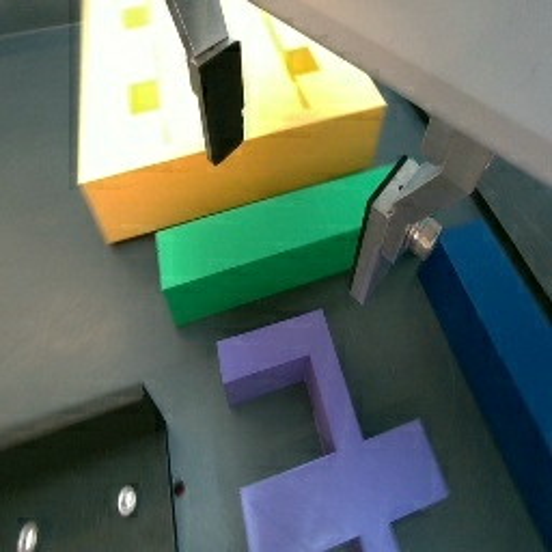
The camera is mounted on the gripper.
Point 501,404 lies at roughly 0.20 metres from the camera.
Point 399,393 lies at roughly 0.22 metres from the camera.
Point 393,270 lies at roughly 0.26 metres from the camera.
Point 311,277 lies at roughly 0.25 metres from the camera.
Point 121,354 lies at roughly 0.23 metres from the camera.
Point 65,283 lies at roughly 0.25 metres from the camera.
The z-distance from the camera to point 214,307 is 0.24 metres.
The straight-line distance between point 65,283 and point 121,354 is 0.07 metres.
